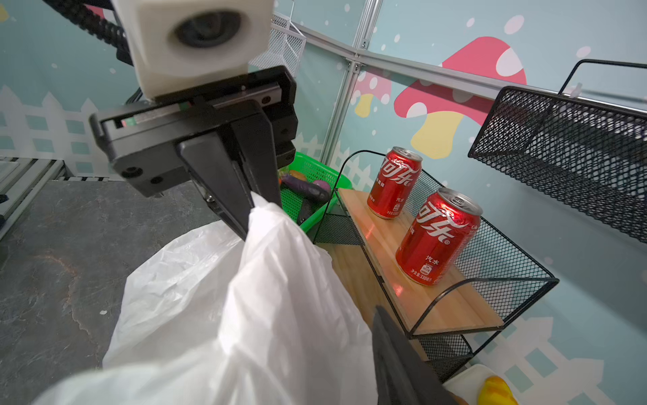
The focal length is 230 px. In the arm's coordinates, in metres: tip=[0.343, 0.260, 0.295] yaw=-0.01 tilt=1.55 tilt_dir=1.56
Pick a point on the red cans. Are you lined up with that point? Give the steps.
Red cans: pixel (437, 235)
Spot straight below the gripper: below the picture
Gap right in the picture ≈ 0.163 m
Gap up in the picture ≈ 0.156 m
Picture right, in the arm's axes = (cos(yaw), sin(yaw)) = (cos(-0.01), sin(-0.01)) = (1.000, -0.010)
Picture up, in the arm's axes = (-sin(yaw), cos(yaw)) = (0.010, 1.000)
Move = gap right × picture right + gap up × picture up = 0.163 × (1.000, -0.010) + 0.156 × (0.010, 1.000) = (0.165, 0.154) m
Target = tip + move = (0.343, 0.260) + (0.165, 0.154) = (0.508, 0.414) m
Distance to move = √(0.165² + 0.154²) = 0.226 m
Lined up (within 0.02 m)? 0.226 ≥ 0.02, so no
